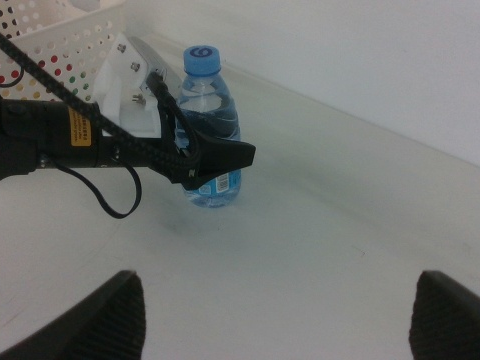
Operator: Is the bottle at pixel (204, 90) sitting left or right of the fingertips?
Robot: left
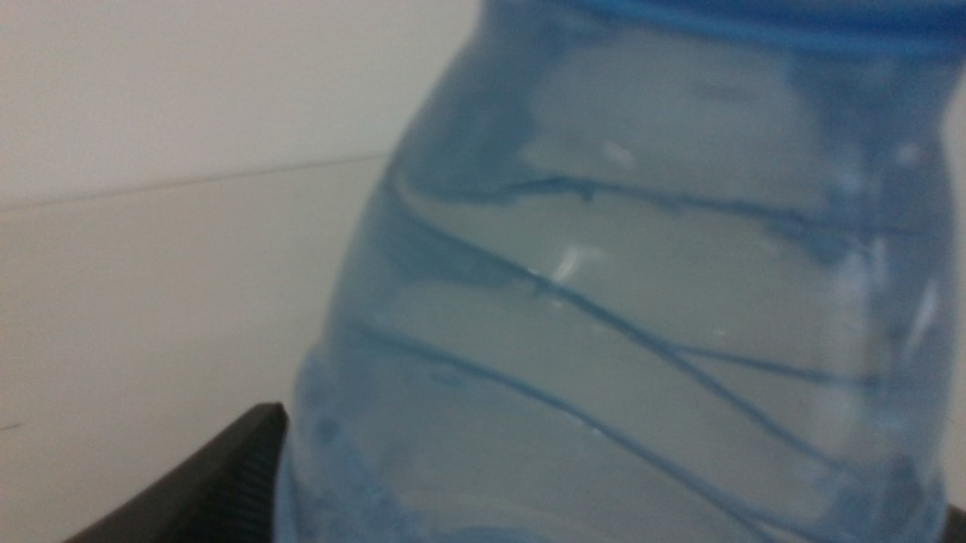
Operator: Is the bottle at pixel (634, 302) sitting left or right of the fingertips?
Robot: right
